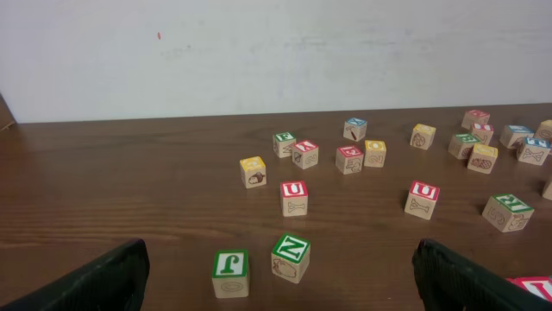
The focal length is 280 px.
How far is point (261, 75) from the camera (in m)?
0.57
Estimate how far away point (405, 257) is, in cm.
28.9
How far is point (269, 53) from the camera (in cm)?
55.3
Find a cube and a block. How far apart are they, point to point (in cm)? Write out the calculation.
Cube: at (506, 212), depth ~ 30.5 cm
Block: at (290, 257), depth ~ 25.6 cm
Difference across the image ~ 24.2 cm
Depth difference = 30.5 - 25.6 = 4.9 cm
Distance = sqrt(difference across the image**2 + depth difference**2) = sqrt(24.2**2 + 4.9**2) = 24.7 cm
